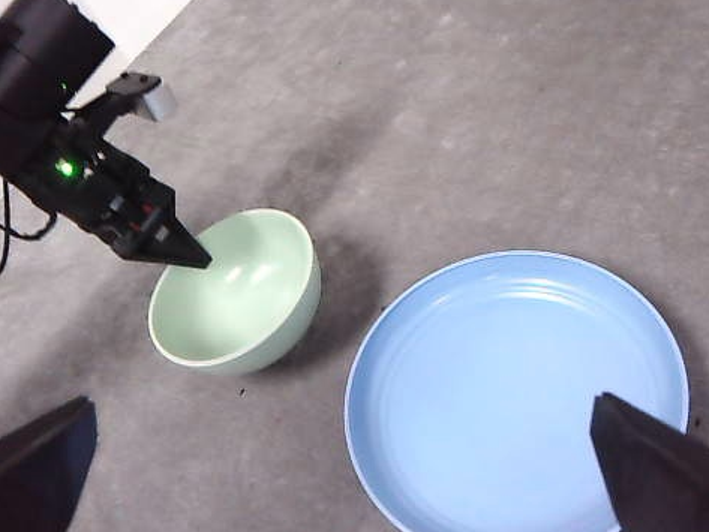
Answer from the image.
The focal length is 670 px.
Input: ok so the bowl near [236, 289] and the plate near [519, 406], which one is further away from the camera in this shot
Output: It's the bowl.
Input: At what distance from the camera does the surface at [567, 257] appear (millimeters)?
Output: That's 437 millimeters.
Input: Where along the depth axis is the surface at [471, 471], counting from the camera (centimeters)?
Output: Close to 39.9 centimeters.
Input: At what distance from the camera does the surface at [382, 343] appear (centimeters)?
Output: It's roughly 45.8 centimeters from the lens.
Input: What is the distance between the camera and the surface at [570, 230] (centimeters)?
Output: It's about 47.9 centimeters away.
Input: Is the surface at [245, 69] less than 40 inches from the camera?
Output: yes
